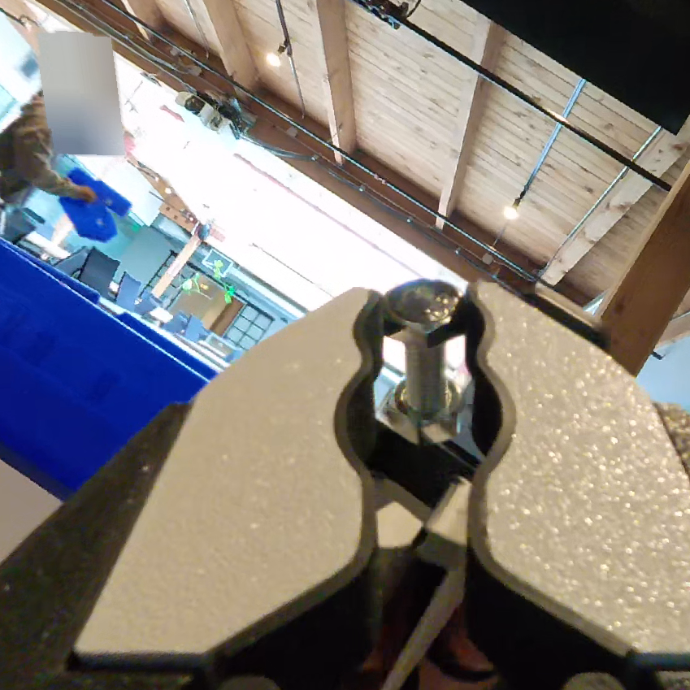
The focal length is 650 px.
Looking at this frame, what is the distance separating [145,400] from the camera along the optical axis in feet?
1.416

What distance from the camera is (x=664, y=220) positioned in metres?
1.885

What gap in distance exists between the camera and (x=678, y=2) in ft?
7.282

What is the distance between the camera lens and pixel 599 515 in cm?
7.5

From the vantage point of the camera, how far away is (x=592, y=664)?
6.2 cm

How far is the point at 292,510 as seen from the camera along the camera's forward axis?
0.261 ft

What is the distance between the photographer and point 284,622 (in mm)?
67
